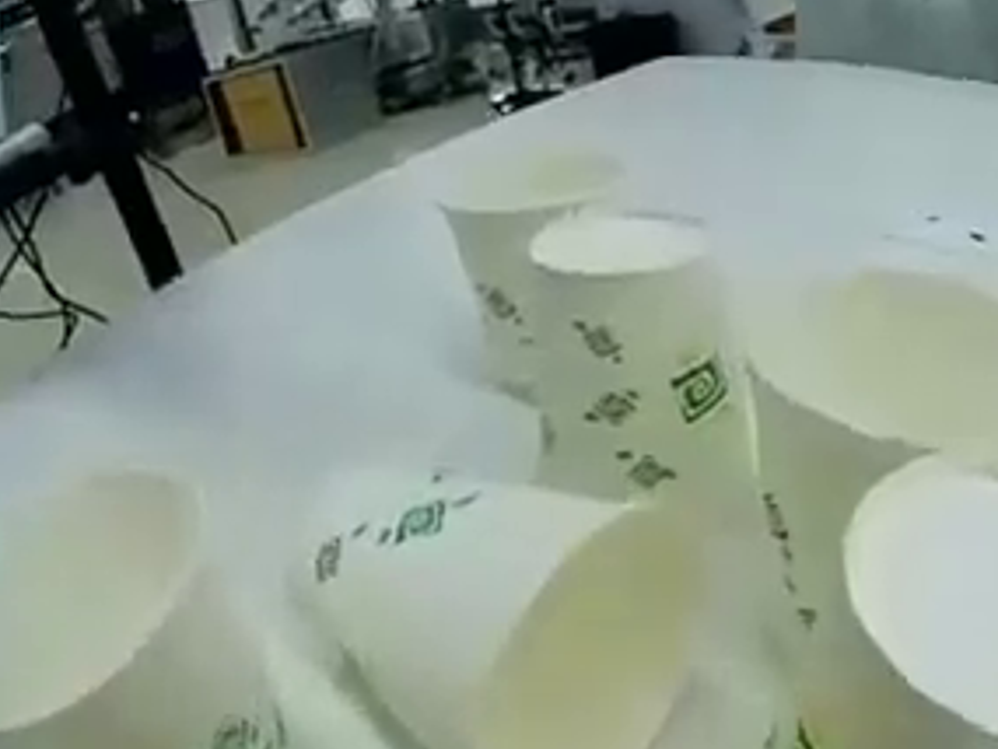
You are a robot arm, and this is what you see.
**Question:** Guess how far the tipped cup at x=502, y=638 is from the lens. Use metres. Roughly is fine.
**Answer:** 0.12 metres

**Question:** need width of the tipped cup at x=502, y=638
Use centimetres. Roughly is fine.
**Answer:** 6 centimetres

